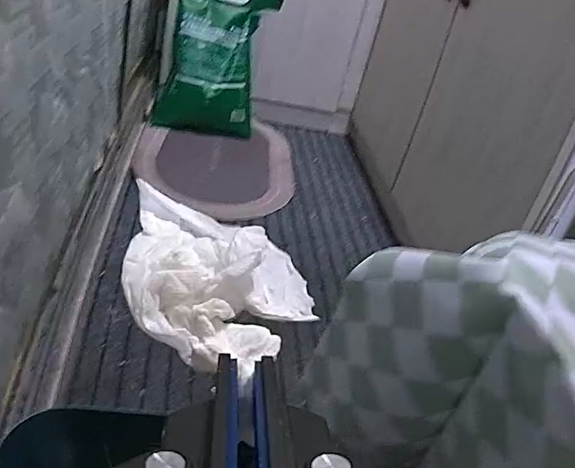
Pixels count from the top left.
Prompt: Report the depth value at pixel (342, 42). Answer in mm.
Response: Its depth is about 1304mm.

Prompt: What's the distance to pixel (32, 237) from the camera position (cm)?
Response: Its depth is about 46.5cm.

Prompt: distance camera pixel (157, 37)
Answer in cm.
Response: Close to 138.9cm.

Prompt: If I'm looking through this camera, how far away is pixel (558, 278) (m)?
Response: The camera is 0.232m from pixel (558, 278).

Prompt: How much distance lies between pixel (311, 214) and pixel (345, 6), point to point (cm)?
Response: 62.0cm or so.

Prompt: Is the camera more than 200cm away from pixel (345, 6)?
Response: No

